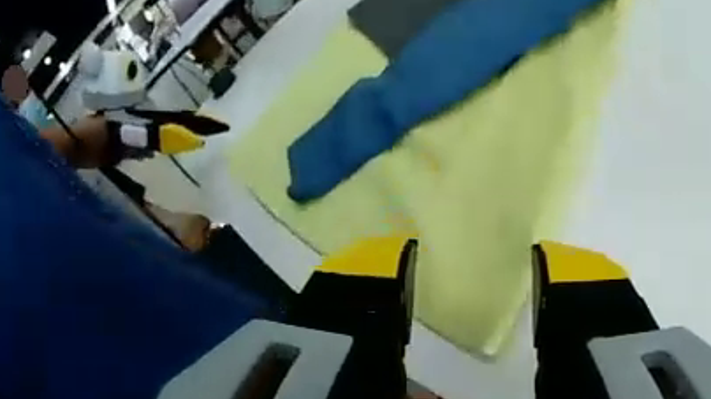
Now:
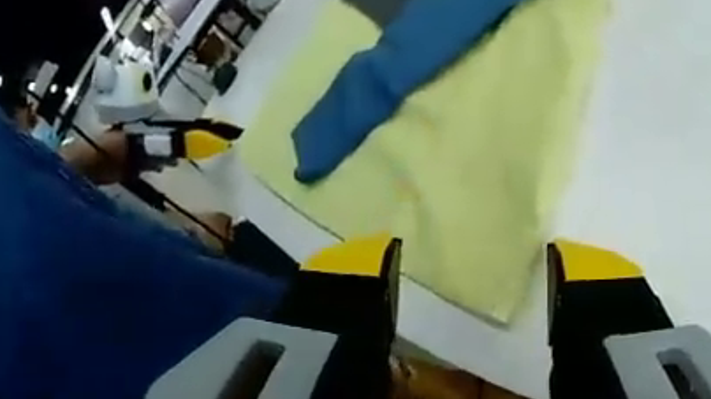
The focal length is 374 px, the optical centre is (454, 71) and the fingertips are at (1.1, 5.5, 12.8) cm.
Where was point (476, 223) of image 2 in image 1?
[470, 259]
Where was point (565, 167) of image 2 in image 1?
[563, 213]
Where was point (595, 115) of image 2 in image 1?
[596, 166]
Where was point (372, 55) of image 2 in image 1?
[377, 83]
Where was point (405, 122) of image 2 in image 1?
[407, 154]
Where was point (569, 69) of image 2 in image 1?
[574, 120]
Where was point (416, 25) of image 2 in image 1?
[424, 59]
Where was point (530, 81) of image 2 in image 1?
[534, 129]
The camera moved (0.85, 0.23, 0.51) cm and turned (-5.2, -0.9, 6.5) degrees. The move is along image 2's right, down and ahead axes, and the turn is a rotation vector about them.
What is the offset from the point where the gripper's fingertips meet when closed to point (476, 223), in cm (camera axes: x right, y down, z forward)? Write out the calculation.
Same point in image 1: (470, 259)
Lens distortion: too large to triangulate
Depth by eye ≈ 14.6 cm
Right of the camera ≈ 0.9 cm
Down from the camera ≈ 6.3 cm
Offset = (right, down, depth) - fingertips = (0.9, 6.3, 14.6) - (1.1, 5.5, 12.8) = (-0.2, 0.8, 1.8) cm
Between the fingers? no
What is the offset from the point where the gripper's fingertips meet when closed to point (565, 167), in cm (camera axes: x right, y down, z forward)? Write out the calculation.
Same point in image 1: (563, 213)
Lens distortion: too large to triangulate
Depth by eye ≈ 14.2 cm
Right of the camera ≈ 4.5 cm
Down from the camera ≈ 3.9 cm
Offset = (right, down, depth) - fingertips = (4.5, 3.9, 14.2) - (1.1, 5.5, 12.8) = (3.4, -1.6, 1.4) cm
Between the fingers? maybe
